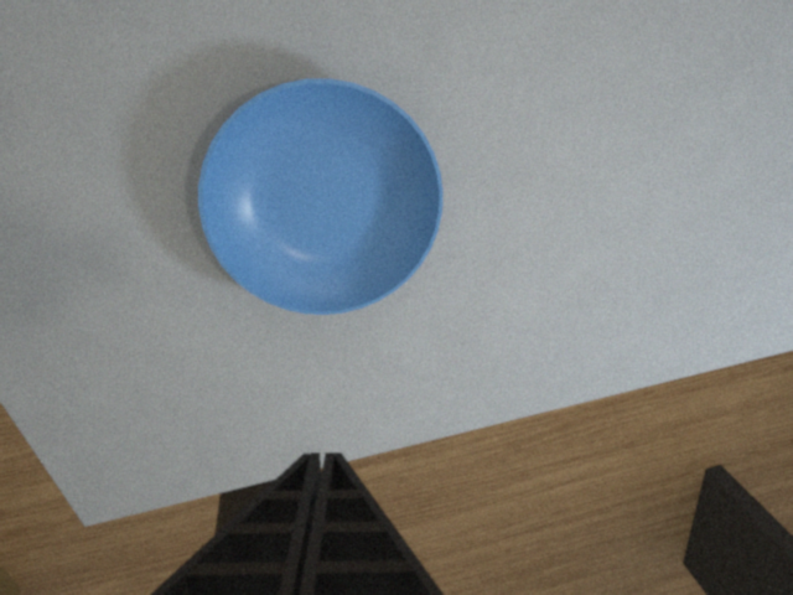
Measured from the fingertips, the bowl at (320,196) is 13 inches away.
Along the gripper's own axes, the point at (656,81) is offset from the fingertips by 9 inches right, 2 inches up and 15 inches forward.
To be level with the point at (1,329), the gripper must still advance 11 inches.
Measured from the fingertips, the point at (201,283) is 14 inches away.
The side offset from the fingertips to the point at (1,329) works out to 11 inches left.
